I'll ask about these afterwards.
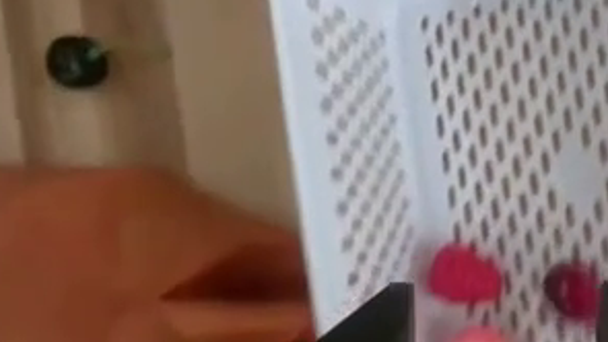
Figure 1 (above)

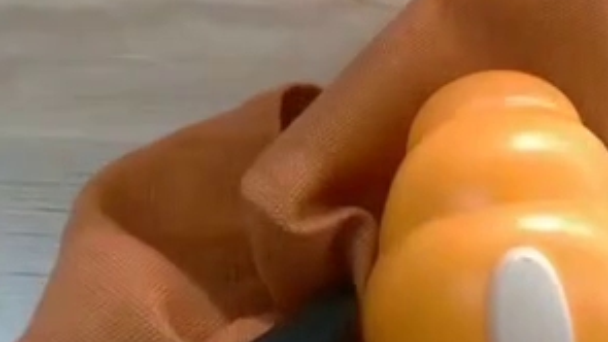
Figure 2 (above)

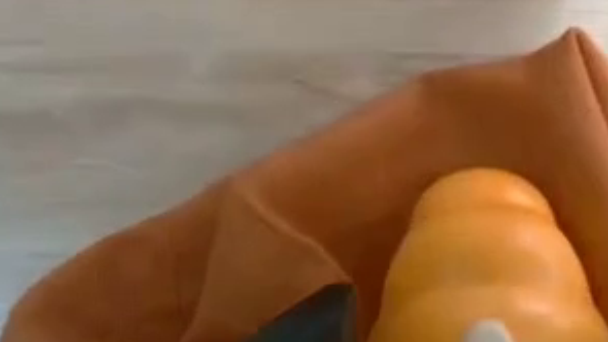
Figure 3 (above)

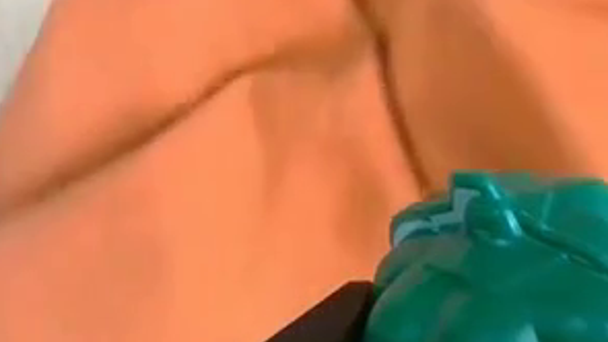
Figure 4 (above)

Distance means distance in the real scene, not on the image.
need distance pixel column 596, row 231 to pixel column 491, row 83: 98 millimetres.
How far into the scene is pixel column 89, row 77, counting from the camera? 201 millimetres.
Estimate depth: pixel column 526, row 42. 168 millimetres.
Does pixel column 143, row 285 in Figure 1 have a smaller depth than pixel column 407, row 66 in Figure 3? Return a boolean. False
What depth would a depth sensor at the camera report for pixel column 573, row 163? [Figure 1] 238 millimetres.
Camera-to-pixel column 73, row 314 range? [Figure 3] 133 millimetres.
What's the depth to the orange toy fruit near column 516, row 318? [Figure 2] 74 millimetres.
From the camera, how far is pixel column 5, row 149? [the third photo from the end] 156 millimetres.
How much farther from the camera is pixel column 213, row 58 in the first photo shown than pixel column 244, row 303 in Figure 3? 187 millimetres.
